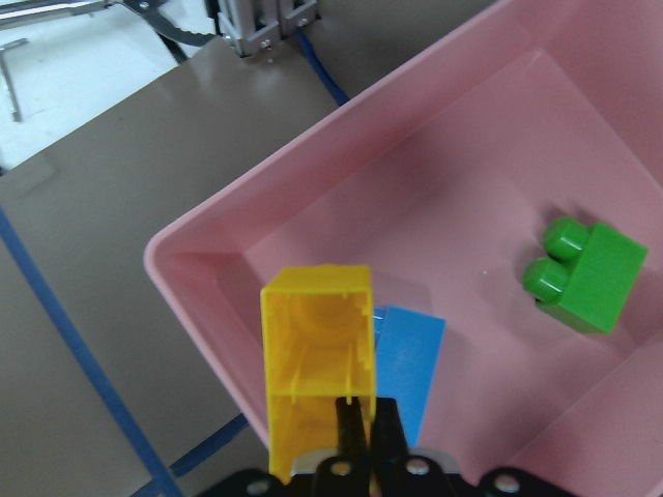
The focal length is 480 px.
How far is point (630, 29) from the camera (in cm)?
27.9
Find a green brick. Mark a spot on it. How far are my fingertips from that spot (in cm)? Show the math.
Where the fingertips would meet: pixel (371, 422), depth ≈ 16.0 cm
Green brick: pixel (581, 284), depth ≈ 28.9 cm
Forward = object depth - fingertip depth = 28.9 - 16.0 = 12.9 cm
Right of the fingertips ≈ 13.6 cm
Down from the fingertips ≈ -3.6 cm
Distance = sqrt(forward^2 + right^2 + down^2) = sqrt(12.9^2 + 13.6^2 + (-3.6)^2) = 19.1 cm
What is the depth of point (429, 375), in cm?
28.2
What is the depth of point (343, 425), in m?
0.133
